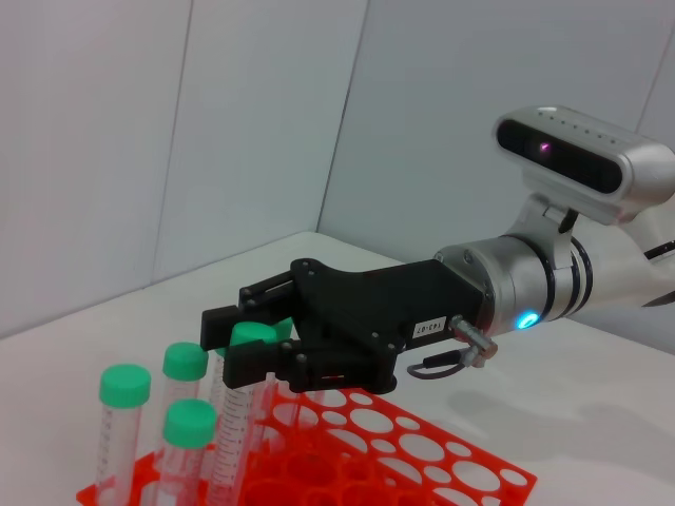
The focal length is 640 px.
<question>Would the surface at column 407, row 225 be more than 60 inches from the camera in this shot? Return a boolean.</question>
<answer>false</answer>
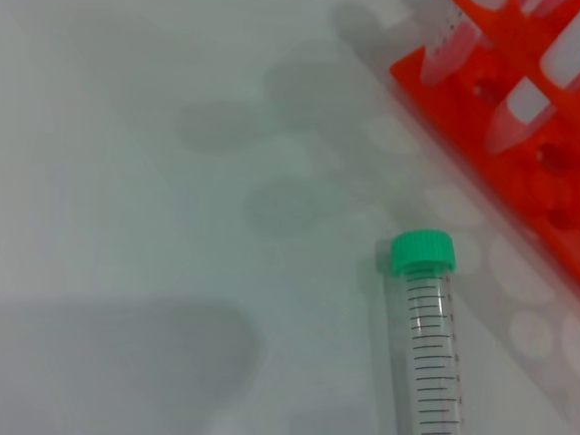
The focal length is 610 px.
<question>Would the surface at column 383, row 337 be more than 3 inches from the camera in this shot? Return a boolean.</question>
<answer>true</answer>
